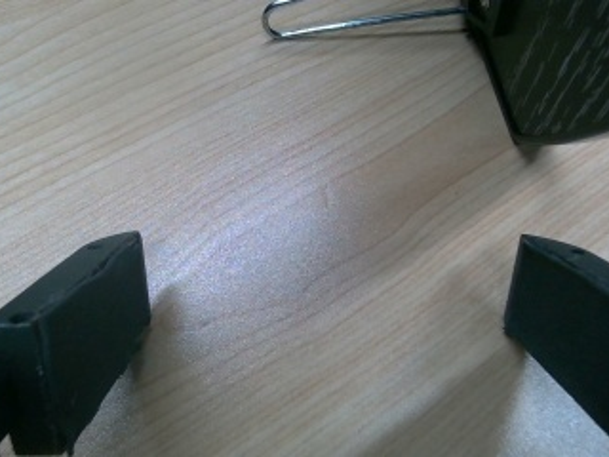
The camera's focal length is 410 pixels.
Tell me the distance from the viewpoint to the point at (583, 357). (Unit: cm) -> 7.1 cm
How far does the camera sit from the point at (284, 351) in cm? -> 9.5 cm
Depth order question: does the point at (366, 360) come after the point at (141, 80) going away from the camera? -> no
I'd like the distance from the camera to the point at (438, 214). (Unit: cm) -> 11.2 cm
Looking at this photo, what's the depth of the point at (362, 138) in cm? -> 12.5 cm
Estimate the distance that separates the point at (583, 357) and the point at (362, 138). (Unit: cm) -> 7.9 cm
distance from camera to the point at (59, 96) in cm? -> 12.8 cm
